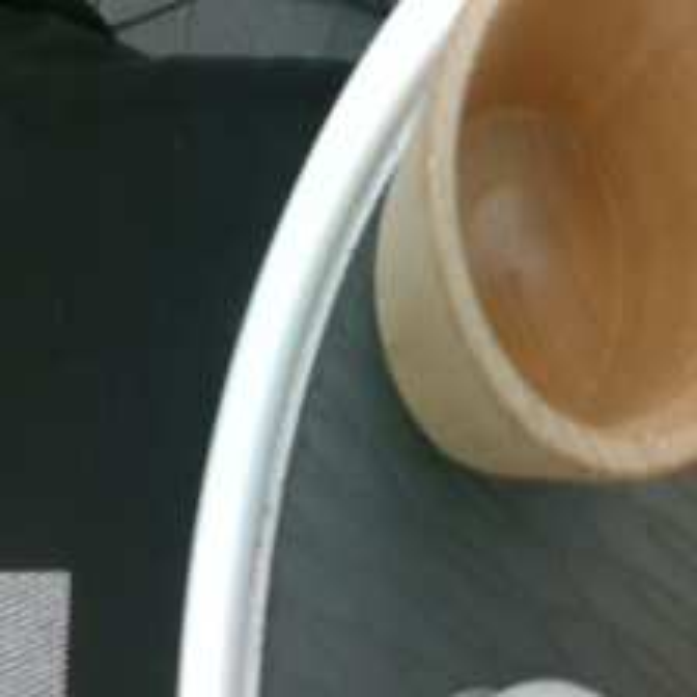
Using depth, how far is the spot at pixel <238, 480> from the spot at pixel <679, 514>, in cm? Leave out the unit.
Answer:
10.5
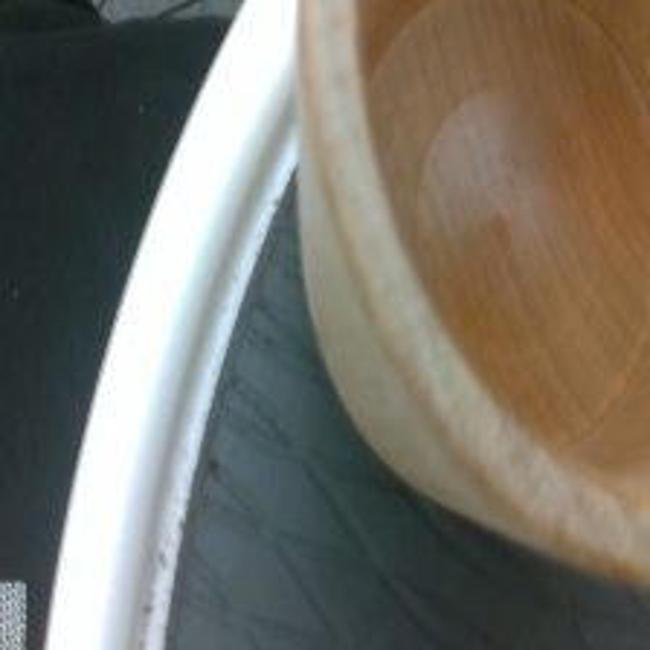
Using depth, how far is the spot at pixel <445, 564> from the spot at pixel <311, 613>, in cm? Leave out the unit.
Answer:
2.3
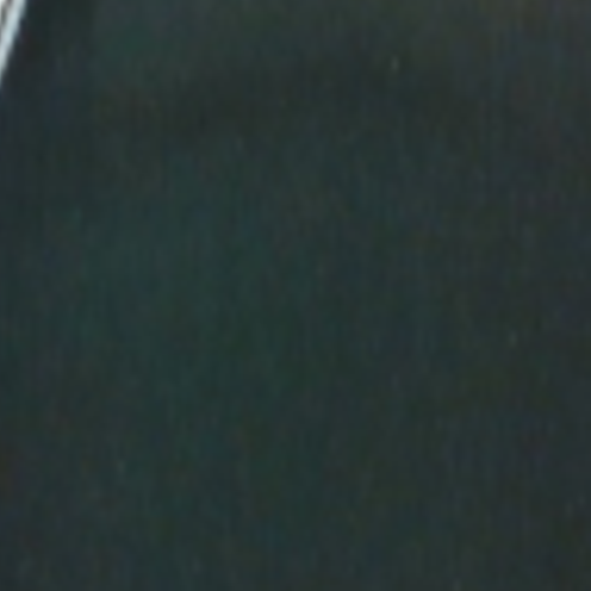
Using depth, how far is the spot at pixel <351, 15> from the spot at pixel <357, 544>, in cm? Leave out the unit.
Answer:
7.3
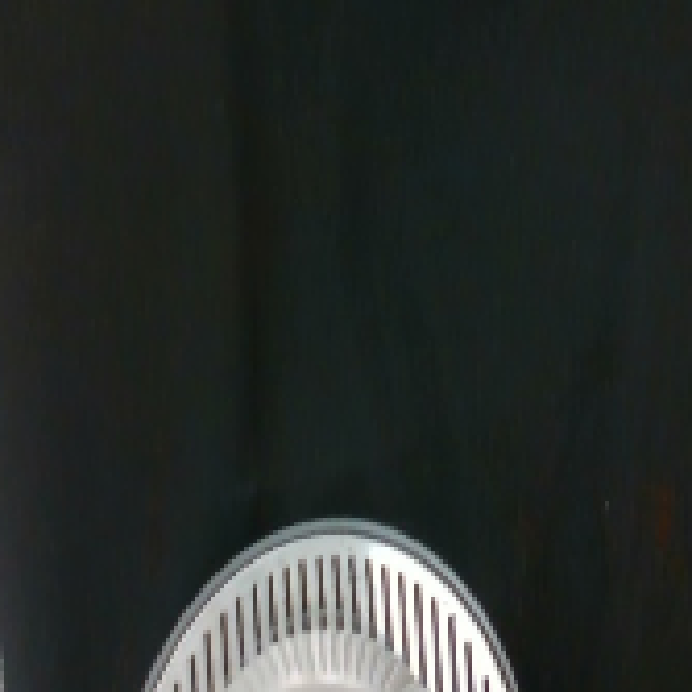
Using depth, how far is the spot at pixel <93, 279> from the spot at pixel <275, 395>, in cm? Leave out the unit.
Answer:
7.1
